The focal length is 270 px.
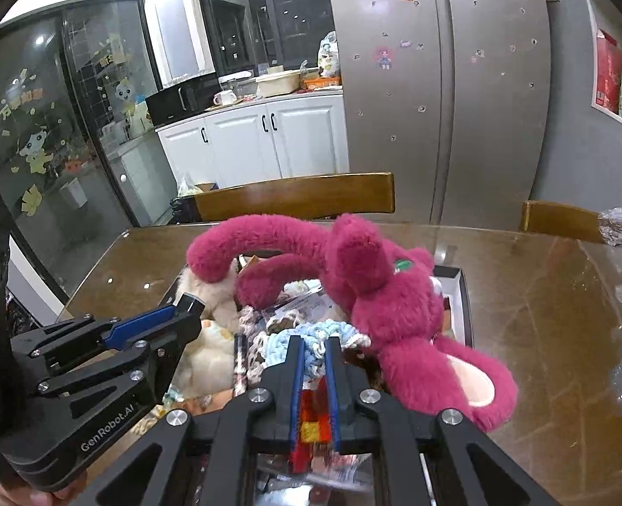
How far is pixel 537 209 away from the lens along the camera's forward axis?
0.33 m

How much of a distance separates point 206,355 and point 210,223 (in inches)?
12.55

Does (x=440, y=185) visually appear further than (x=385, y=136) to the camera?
Yes

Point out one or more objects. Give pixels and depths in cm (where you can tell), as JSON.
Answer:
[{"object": "light-blue knitted rope ring", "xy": [314, 333]}, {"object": "magenta plush", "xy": [387, 303], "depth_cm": 14.3}]

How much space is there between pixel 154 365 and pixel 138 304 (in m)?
0.28

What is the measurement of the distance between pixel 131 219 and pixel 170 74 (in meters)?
1.21

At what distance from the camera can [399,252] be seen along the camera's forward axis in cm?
17.3

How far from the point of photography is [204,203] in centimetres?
51.7

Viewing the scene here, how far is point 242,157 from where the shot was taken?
163.4 cm

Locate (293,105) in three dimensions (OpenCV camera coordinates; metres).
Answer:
(-0.101, -0.845, 1.352)

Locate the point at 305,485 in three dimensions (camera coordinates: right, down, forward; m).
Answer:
(-0.004, 0.177, 0.147)

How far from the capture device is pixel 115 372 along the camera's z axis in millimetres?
91

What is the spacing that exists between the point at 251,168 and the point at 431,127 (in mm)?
1166

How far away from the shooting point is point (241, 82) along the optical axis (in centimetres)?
153.8

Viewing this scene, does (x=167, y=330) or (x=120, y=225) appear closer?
(x=167, y=330)

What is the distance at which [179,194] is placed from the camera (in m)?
1.73

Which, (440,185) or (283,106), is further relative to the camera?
(283,106)

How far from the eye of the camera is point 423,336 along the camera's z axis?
14.0 cm
